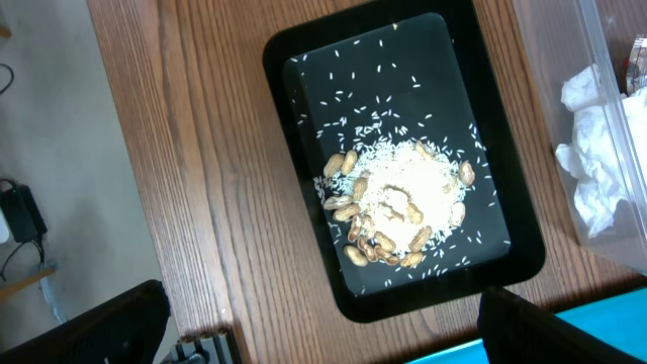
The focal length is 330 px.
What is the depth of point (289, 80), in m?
0.327
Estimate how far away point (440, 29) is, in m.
0.316
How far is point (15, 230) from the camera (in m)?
1.188
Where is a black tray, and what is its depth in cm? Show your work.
Pixel: (435, 47)
Opposite edges: (300, 185), (506, 123)
Size in the image = sqrt((506 - 300)**2 + (185 - 123)**2) = 215 px
True size ~ 19.4 cm
Distance from the camera = focal length * true size / size in the image = 330 * 19.4 / 215 = 29.8 cm
